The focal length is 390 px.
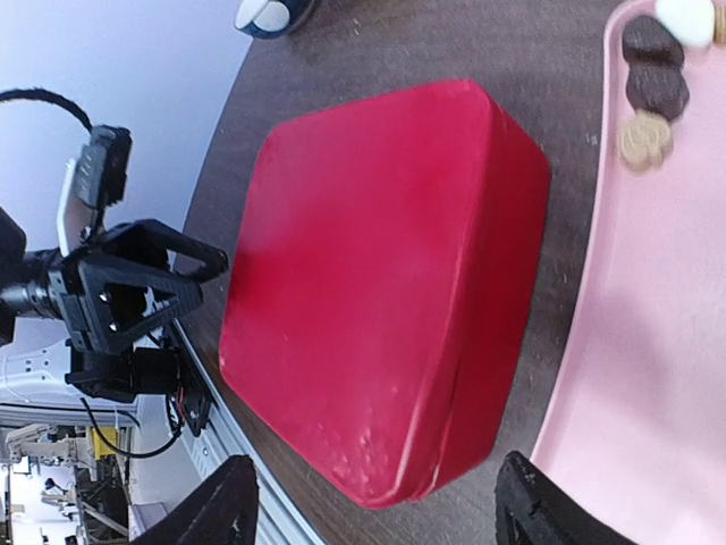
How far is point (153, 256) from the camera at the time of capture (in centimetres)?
26.7

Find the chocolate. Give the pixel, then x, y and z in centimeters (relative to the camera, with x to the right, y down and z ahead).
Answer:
[656, 70], at (13.0, -9.0, 12.4)

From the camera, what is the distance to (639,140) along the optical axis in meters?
0.131

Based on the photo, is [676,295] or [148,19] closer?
[676,295]

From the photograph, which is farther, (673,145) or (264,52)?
(264,52)

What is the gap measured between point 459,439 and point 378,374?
0.046m

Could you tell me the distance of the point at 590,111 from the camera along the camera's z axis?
16.4cm

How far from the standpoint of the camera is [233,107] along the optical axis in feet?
1.618

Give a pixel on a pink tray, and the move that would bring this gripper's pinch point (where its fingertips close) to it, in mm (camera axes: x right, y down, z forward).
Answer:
[647,374], offset (117, -10, 38)

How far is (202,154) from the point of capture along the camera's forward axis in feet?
1.866

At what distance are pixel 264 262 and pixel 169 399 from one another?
41.4cm

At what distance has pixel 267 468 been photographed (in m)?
0.310

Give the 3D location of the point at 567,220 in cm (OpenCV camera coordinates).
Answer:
(9.7, -2.4, 16.9)

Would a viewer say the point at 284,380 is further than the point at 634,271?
Yes

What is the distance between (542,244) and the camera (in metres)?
0.177

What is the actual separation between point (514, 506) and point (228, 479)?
6.8 cm

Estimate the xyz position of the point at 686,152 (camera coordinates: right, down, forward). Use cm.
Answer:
(14.3, -5.3, 12.6)

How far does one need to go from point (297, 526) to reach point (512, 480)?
26.9 cm

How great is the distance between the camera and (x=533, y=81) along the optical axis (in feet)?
0.618
